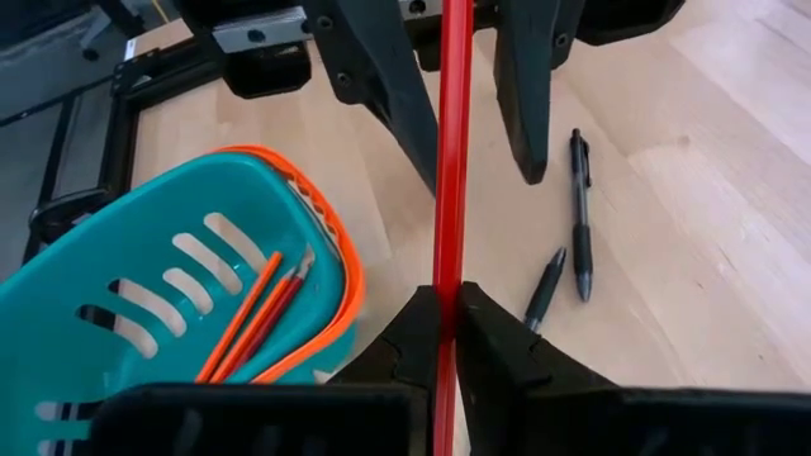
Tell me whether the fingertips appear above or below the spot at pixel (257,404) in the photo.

above

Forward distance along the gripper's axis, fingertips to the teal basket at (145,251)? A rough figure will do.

17 centimetres

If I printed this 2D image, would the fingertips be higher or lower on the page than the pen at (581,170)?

lower

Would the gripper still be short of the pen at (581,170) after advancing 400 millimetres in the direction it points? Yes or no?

no

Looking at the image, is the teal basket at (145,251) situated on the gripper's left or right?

left

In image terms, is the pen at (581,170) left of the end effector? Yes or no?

no

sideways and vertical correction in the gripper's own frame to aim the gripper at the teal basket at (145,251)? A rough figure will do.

left by 20 centimetres / down by 6 centimetres

